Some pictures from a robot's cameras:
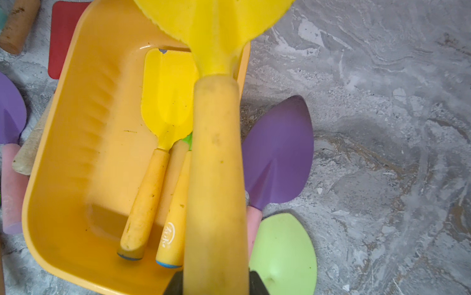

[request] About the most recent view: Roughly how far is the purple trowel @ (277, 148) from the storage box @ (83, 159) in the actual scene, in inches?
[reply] 8.1 inches
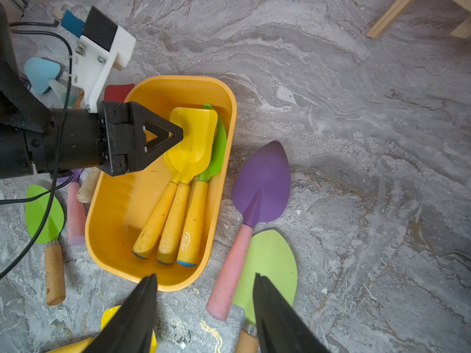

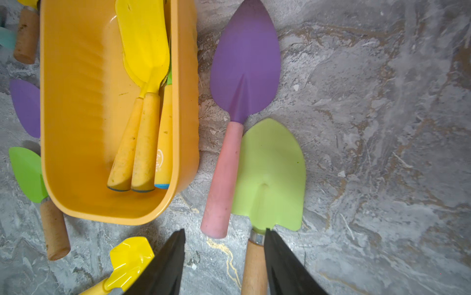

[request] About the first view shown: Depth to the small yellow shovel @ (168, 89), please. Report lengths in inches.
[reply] 9.0 inches
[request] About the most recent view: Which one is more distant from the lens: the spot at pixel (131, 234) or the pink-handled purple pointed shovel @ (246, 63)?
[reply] The spot at pixel (131, 234)
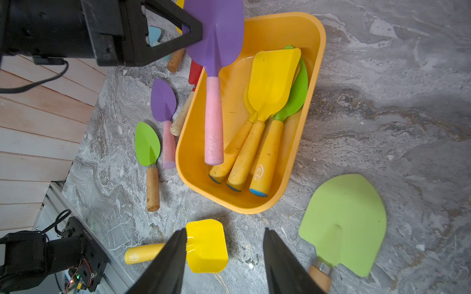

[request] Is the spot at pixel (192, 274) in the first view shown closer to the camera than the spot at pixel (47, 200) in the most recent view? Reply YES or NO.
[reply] YES
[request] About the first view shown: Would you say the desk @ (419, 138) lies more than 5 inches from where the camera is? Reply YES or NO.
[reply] YES
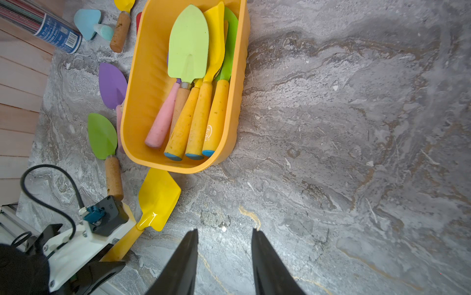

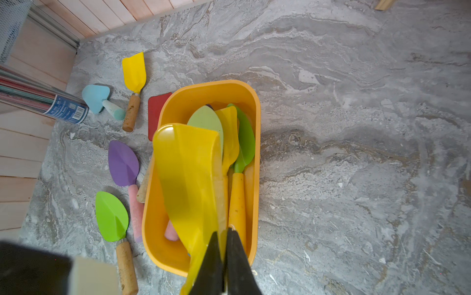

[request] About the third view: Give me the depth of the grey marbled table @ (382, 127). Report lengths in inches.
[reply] 5.7 inches
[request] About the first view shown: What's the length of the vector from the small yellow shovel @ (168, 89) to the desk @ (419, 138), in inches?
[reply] 10.3 inches
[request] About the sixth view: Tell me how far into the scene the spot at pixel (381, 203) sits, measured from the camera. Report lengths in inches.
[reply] 8.2 inches
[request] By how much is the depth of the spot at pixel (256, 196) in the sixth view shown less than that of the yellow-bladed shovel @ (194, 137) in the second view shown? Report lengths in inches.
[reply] 3.4 inches
